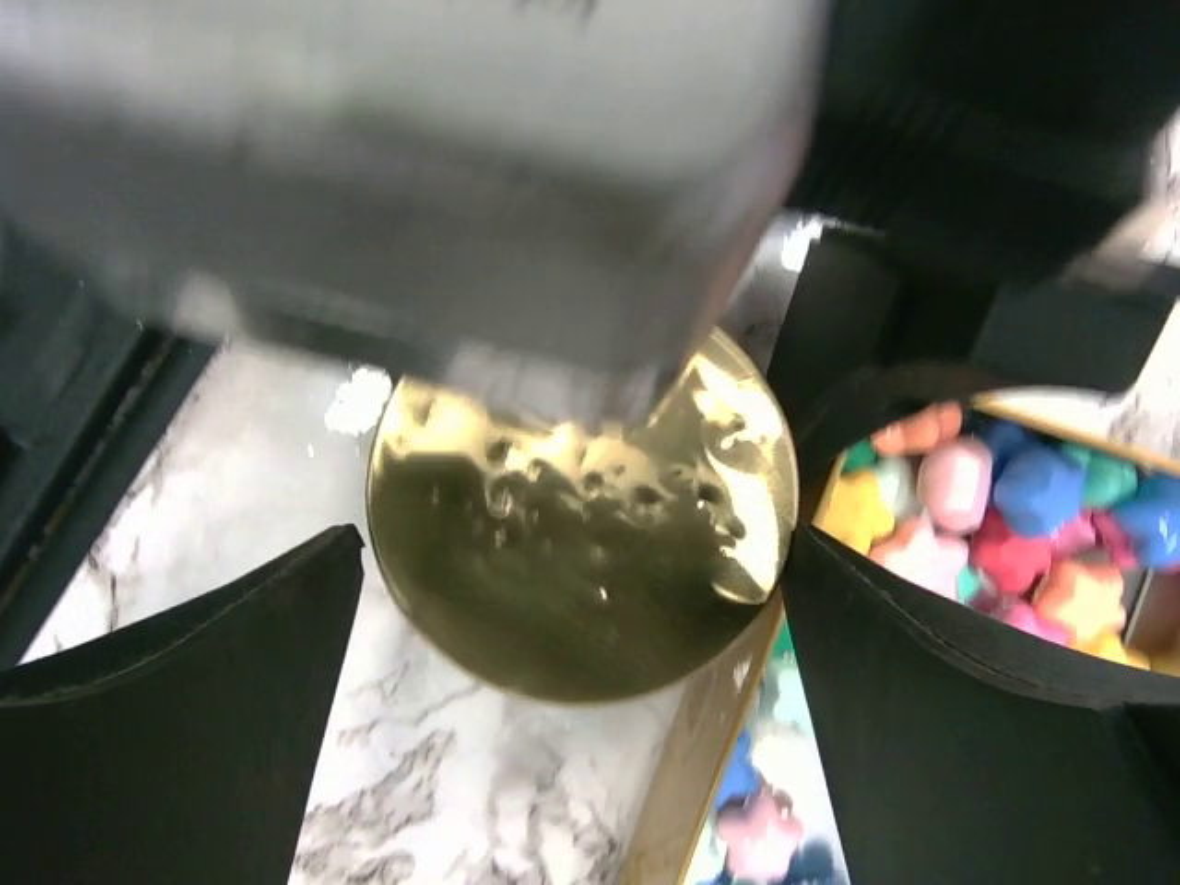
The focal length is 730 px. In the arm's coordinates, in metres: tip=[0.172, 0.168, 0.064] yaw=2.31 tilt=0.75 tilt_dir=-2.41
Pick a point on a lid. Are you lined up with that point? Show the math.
Lid: at (581, 535)
Going straight down, the gripper lands at: (565, 542)
Gap right in the picture: about 0.004 m
Gap up in the picture: about 0.004 m
Picture right, in the arm's axes = (cos(yaw), sin(yaw)) = (cos(2.31), sin(2.31)) = (-0.674, 0.739)
Picture up, in the arm's axes = (-sin(yaw), cos(yaw)) = (-0.739, -0.674)
Move = gap right * picture right + gap up * picture up = 0.004 * (-0.674, 0.739) + 0.004 * (-0.739, -0.674) = (-0.006, 0.000) m
Target = tip + move = (0.172, 0.168) + (-0.006, 0.000) = (0.166, 0.168) m
Distance to move = sqrt((-0.006)^2 + 0.000^2) = 0.006 m
Lined up (within 0.02 m)? 0.006 < 0.02, so yes
